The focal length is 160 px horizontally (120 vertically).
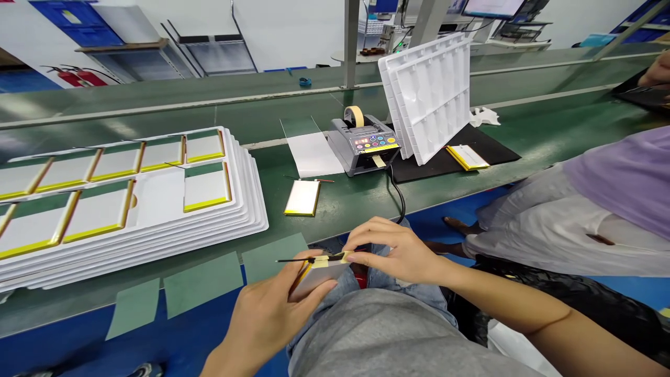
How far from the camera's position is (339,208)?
391mm

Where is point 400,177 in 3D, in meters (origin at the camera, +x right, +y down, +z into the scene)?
(0.156, -0.036, 0.443)

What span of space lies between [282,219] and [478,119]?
32.35 inches

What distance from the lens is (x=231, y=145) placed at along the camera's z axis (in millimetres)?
368

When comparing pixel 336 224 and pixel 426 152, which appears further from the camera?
pixel 426 152

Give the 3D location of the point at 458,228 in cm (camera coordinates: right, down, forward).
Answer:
(78.5, 37.0, 110.6)

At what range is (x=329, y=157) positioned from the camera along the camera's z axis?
0.485 m

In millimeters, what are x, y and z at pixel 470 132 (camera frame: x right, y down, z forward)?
(451, -259, 579)

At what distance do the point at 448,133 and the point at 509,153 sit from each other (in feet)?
0.685

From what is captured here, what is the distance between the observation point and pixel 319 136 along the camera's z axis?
56.1 centimetres

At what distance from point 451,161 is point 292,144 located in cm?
49.1

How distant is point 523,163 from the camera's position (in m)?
0.512

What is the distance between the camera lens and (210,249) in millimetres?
332

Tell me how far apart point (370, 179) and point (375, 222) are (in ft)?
0.823

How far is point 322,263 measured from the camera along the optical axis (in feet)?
0.575

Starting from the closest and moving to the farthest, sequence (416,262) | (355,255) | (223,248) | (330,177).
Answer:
(416,262), (355,255), (223,248), (330,177)

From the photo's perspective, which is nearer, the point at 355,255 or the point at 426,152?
the point at 355,255

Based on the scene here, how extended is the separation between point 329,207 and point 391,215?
14.9 centimetres

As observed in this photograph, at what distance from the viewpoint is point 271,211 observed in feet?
1.246

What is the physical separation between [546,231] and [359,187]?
42.7 centimetres

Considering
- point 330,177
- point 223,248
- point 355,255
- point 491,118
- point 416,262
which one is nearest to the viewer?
point 416,262

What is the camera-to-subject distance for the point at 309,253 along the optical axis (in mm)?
182

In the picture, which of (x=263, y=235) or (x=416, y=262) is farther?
(x=263, y=235)
